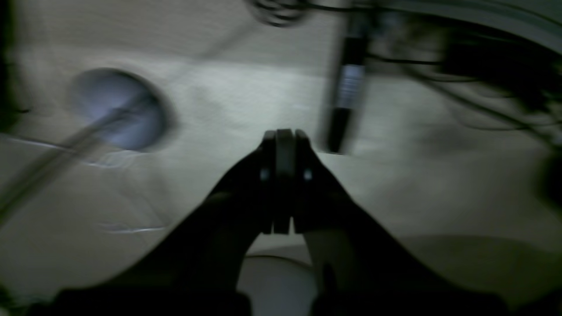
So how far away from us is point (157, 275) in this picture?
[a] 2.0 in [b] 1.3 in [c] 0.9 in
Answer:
[a] 2.0 in
